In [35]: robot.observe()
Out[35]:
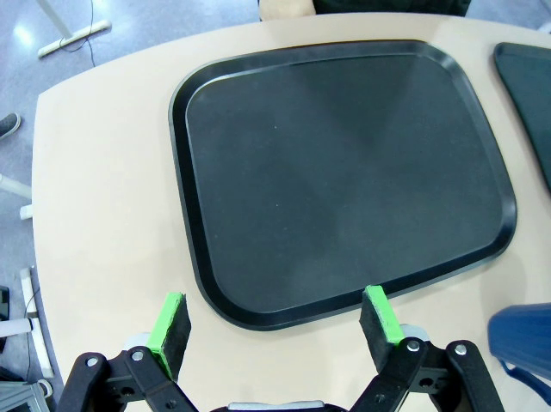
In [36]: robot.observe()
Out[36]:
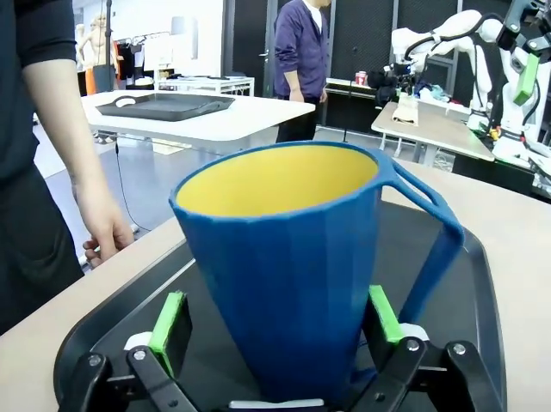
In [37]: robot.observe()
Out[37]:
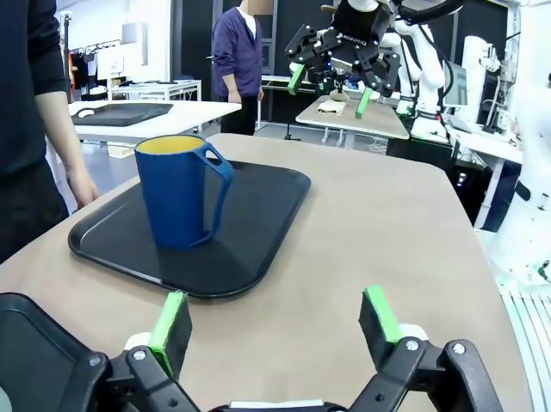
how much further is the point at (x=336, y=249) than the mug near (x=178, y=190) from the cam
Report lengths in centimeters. 5.9
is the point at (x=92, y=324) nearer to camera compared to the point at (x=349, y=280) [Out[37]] yes
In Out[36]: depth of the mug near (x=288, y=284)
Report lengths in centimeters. 9.2
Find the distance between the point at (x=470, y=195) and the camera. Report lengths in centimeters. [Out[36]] 42.8
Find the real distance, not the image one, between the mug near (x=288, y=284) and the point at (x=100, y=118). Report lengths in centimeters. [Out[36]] 97.6
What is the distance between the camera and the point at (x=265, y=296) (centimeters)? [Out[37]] 29.7
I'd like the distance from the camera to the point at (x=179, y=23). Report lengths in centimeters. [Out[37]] 439.4
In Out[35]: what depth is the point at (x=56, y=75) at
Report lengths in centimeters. 129.0
